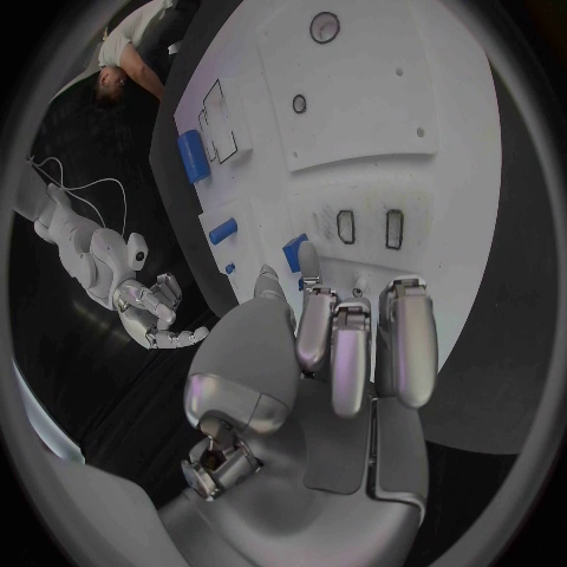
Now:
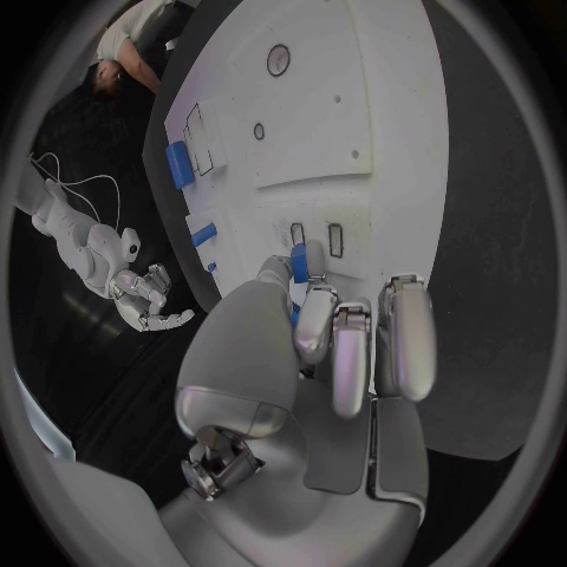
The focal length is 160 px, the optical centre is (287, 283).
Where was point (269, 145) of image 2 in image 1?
[313, 119]
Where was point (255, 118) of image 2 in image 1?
[294, 89]
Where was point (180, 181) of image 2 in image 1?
[193, 173]
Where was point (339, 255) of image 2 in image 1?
[397, 247]
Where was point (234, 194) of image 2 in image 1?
[261, 182]
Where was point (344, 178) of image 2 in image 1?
[403, 159]
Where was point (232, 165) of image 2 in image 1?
[259, 150]
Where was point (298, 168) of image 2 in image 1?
[351, 144]
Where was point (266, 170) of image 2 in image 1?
[307, 149]
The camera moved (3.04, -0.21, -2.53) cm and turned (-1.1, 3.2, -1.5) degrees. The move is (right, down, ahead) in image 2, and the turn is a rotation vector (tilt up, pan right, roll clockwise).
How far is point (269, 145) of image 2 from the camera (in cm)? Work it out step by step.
Same point in image 1: (313, 119)
Lens distortion: too large to triangulate
Depth ≈ 11.4 cm
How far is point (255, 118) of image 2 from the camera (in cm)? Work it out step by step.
Same point in image 1: (294, 89)
Lens distortion: too large to triangulate
Depth ≈ 10.7 cm
